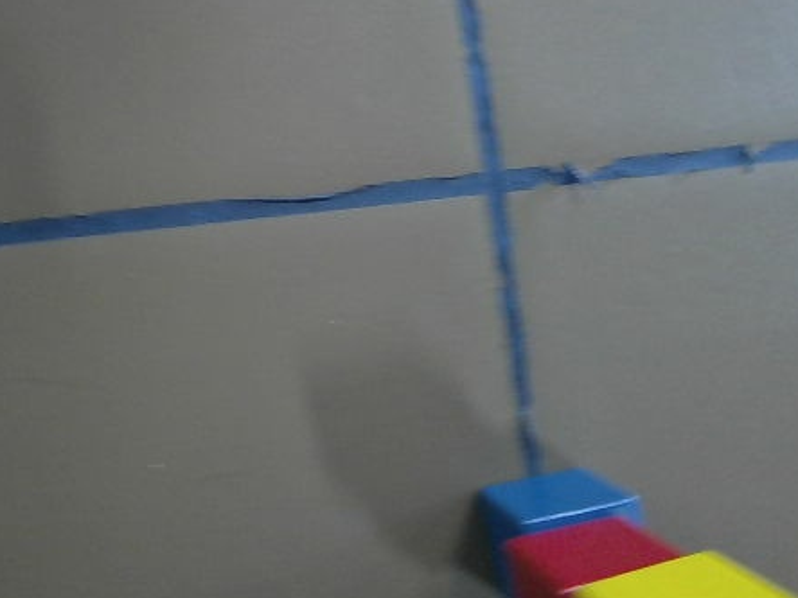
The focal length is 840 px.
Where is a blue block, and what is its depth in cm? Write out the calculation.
Position in the image: (550, 501)
Opposite edges: (491, 547), (604, 481)
Apparent size = sqrt((604 - 491)^2 + (547 - 481)^2) = 131 px
Real size ≈ 5.8 cm
Distance = focal length * real size / apparent size = 840 * 5.8 / 131 = 37.2 cm
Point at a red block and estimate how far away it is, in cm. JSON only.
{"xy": [558, 561], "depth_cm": 30.1}
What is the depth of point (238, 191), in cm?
36.4
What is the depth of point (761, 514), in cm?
39.1
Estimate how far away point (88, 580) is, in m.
0.36
